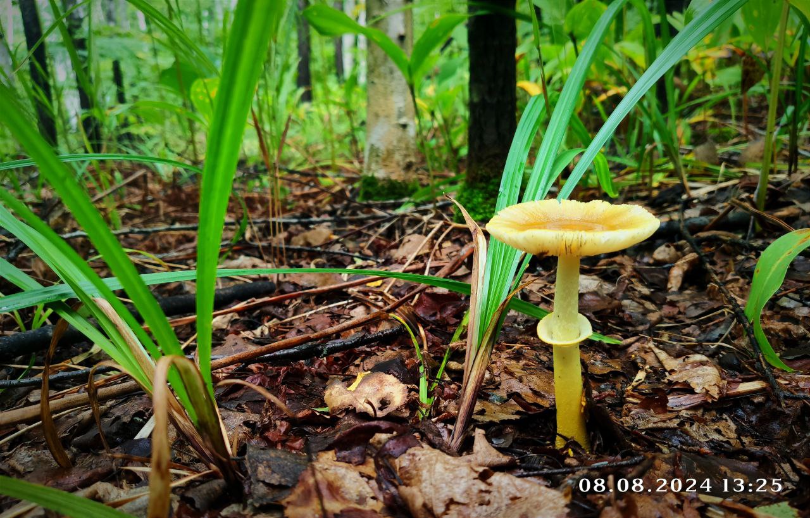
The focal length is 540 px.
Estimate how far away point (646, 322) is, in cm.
37.2
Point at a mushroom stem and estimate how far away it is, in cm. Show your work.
Position in the image: (567, 354)
Opposite edges: (564, 255), (564, 443)
Span in the image = 443 - 255 = 188 px
True span ~ 8.8 cm
Depth = focal length * true span / span in the image = 540 * 8.8 / 188 = 25.3 cm
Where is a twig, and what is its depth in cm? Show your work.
Position in the image: (735, 306)
Opposite edges: (681, 202), (783, 407)
Span in the image = sqrt((783 - 681)**2 + (407 - 202)**2) = 229 px
True span ~ 13.3 cm
Depth = focal length * true span / span in the image = 540 * 13.3 / 229 = 31.4 cm
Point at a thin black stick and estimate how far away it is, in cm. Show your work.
Position in the image: (579, 468)
Opposite edges: (516, 476), (644, 458)
Span in the image = sqrt((644 - 516)**2 + (476 - 458)**2) = 129 px
True span ~ 5.5 cm
Depth = focal length * true span / span in the image = 540 * 5.5 / 129 = 23.0 cm
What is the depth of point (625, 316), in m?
0.378
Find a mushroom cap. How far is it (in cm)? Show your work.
Position in the image: (571, 227)
Opposite edges: (486, 227), (659, 223)
Span in the image = sqrt((659 - 486)**2 + (227 - 223)**2) = 173 px
True span ~ 7.5 cm
Depth = focal length * true span / span in the image = 540 * 7.5 / 173 = 23.4 cm
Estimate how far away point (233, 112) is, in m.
0.191
